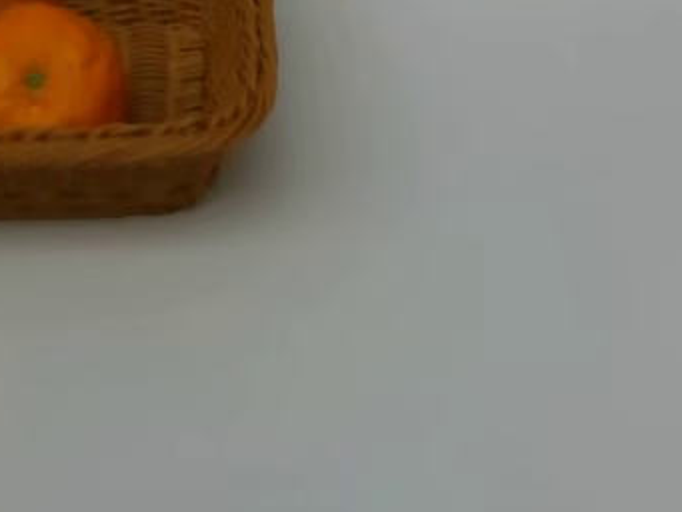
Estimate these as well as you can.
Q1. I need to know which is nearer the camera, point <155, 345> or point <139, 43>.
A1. Closer: point <155, 345>

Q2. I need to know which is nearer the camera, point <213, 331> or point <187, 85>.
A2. Closer: point <213, 331>

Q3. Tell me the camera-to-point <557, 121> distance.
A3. Around 60.6 cm.

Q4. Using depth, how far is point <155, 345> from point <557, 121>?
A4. That's roughly 23.6 cm.

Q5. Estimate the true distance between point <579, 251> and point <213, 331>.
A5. Approximately 16.4 cm.

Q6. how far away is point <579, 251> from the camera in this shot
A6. I'd say 53.9 cm.

